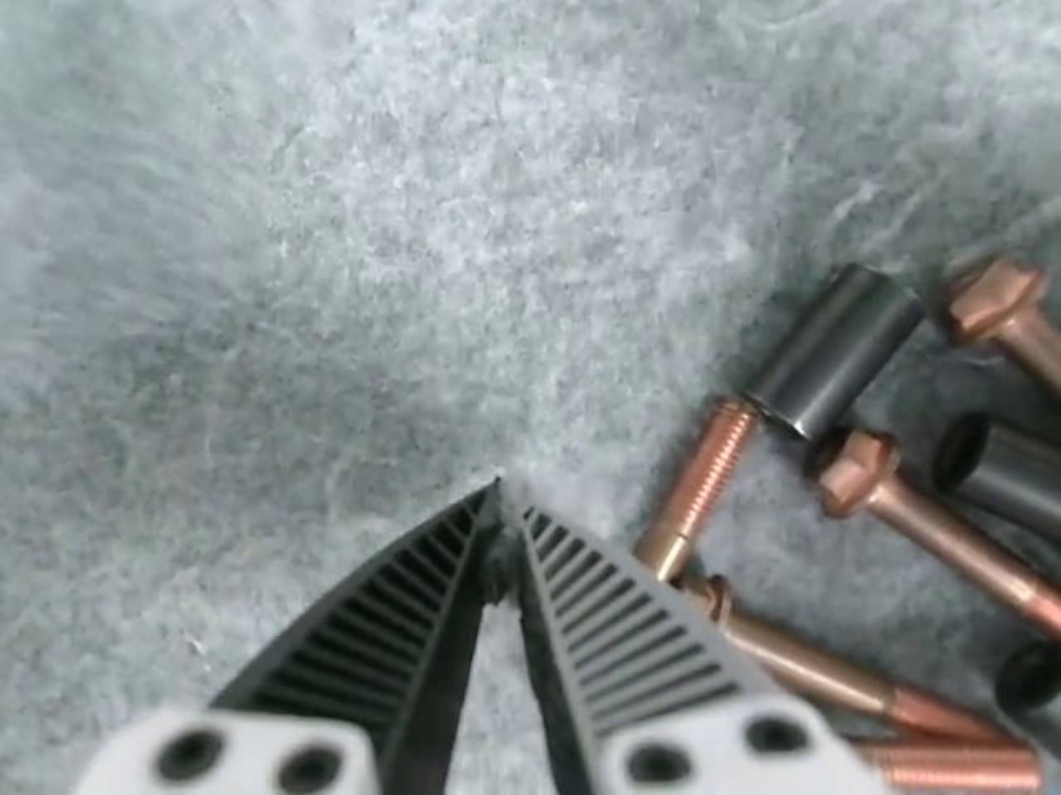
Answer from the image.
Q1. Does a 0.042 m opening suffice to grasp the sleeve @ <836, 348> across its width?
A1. Yes

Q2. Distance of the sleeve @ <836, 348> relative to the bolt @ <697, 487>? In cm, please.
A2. 3.7 cm

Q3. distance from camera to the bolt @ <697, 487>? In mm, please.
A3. 149 mm

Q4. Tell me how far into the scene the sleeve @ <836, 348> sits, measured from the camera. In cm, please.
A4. 14.1 cm

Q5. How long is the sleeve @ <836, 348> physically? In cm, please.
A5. 3.4 cm

